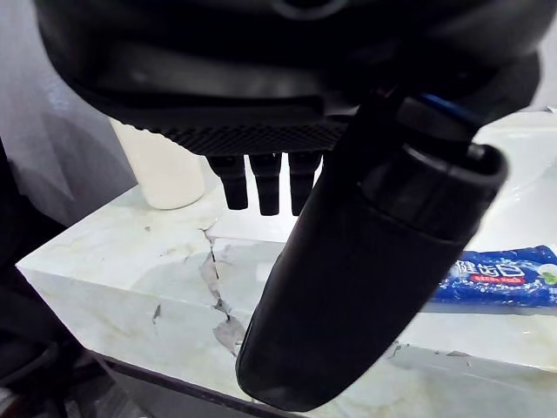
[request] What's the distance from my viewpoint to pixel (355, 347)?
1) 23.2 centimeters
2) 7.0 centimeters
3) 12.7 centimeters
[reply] 2)
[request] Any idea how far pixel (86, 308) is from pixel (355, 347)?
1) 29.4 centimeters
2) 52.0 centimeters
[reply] 1)
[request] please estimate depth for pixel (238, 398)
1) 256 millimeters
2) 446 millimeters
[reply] 1)
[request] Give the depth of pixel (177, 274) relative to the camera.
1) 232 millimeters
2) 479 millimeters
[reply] 1)
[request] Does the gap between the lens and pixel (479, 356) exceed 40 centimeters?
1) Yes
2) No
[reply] 2)
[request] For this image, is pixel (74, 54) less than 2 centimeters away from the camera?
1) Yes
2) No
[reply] 2)
